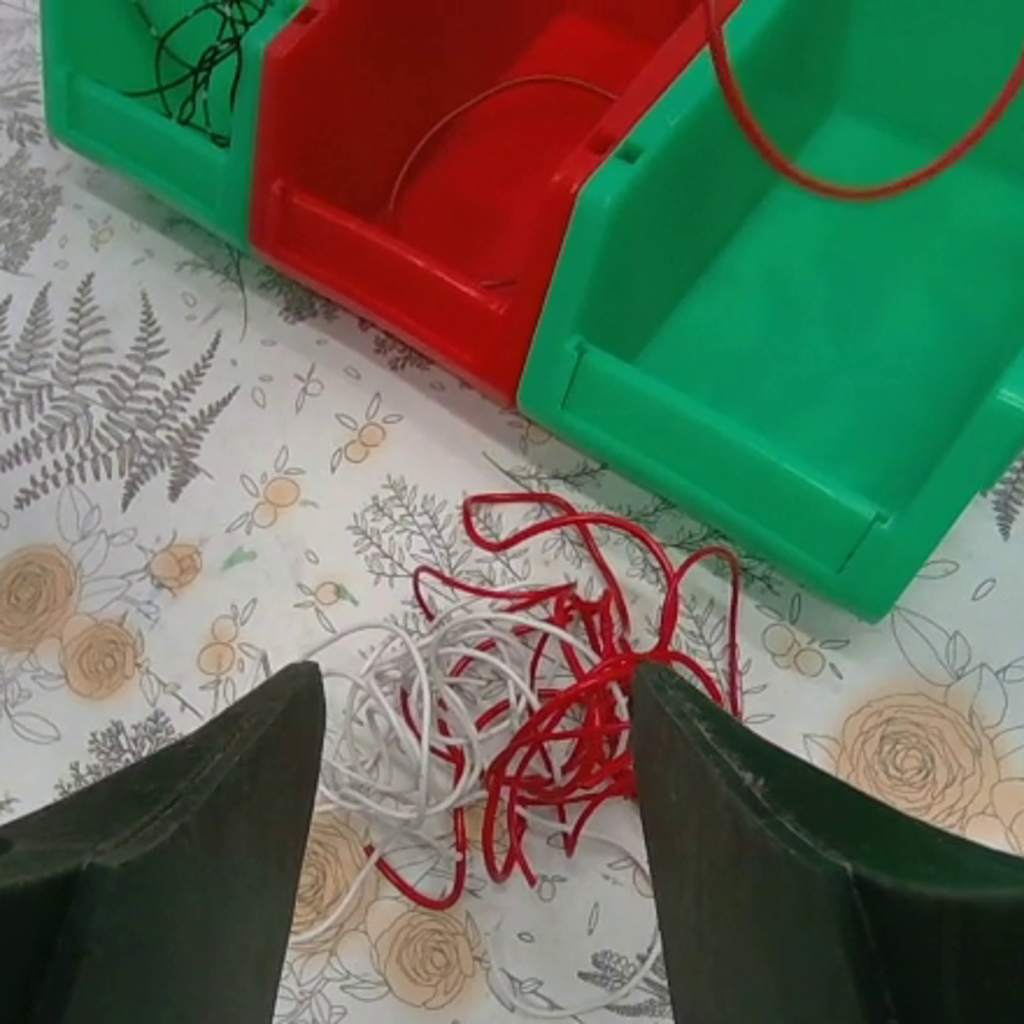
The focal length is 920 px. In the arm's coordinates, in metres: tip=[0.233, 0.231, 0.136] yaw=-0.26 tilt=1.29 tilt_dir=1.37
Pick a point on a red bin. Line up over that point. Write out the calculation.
Red bin: pixel (431, 129)
Spot straight below the gripper: (549, 783)
Offset right in the picture ≈ -0.038 m
Offset up in the picture ≈ 0.245 m
Picture right, in the arm's axes = (cos(yaw), sin(yaw)) = (cos(-0.26), sin(-0.26)) = (0.966, -0.257)
Picture up, in the arm's axes = (-sin(yaw), cos(yaw)) = (0.257, 0.966)
Move = offset right × picture right + offset up × picture up = -0.038 × (0.966, -0.257) + 0.245 × (0.257, 0.966) = (0.026, 0.246) m
Goal = tip + move = (0.233, 0.231) + (0.026, 0.246) = (0.259, 0.477) m
Distance to move = √(0.026² + 0.246²) = 0.247 m
Already lined up (within 0.02 m)? 0.247 ≥ 0.02, so no
